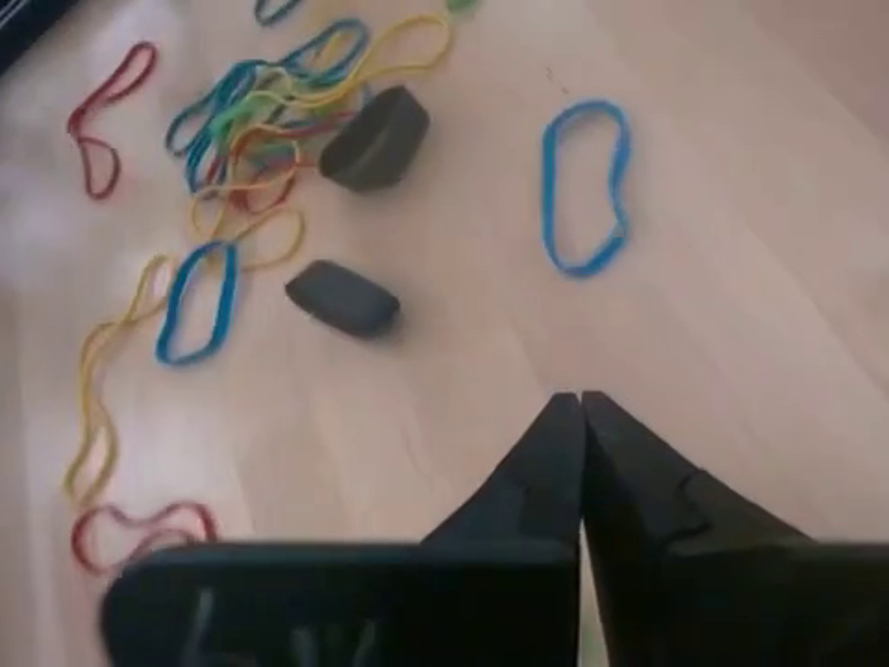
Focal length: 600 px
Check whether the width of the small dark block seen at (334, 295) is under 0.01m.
No.

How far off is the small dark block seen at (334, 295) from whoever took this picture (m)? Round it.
0.25m.

